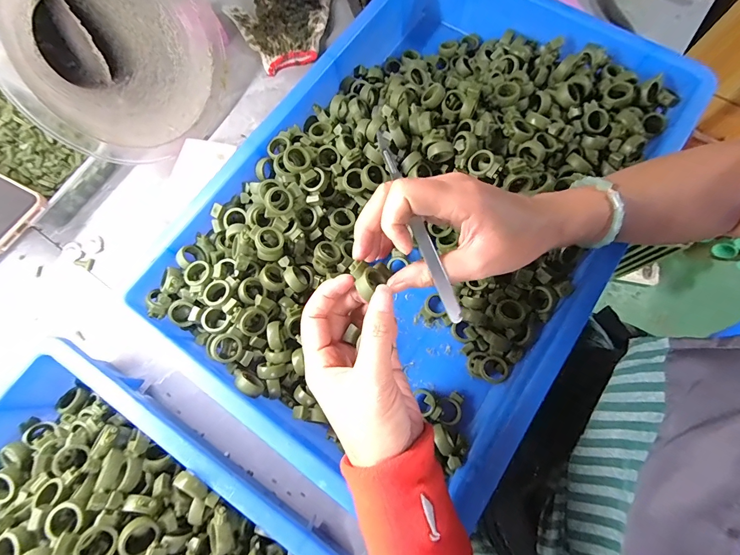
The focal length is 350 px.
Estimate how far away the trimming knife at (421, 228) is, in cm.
23.5
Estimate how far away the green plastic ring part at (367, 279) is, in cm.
25.4
